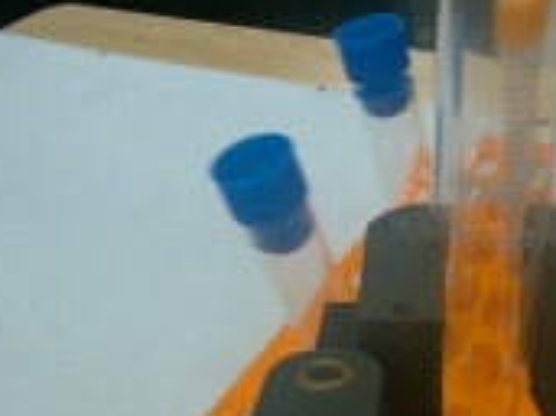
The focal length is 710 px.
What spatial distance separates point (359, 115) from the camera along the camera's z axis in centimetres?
40.7

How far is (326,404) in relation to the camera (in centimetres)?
6.8

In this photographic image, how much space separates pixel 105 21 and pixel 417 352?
0.656 m

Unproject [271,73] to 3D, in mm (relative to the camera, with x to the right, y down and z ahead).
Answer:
(-2, -95, 523)

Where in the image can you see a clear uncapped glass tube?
[508, 95]

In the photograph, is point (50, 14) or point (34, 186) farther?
point (50, 14)

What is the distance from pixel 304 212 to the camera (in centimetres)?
14.0

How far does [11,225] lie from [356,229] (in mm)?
181

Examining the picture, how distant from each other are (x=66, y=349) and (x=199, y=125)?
0.576 feet

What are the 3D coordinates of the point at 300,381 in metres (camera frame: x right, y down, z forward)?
(0.002, 0.018, 0.073)

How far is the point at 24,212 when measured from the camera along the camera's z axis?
1.320ft

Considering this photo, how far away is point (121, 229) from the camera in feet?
1.208

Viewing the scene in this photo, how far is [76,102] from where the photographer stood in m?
0.504

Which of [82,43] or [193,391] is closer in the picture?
[193,391]

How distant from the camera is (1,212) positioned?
0.407 meters

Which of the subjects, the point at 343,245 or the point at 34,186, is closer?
the point at 343,245

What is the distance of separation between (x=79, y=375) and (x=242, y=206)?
18.1 cm

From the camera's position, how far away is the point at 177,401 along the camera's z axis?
0.265m
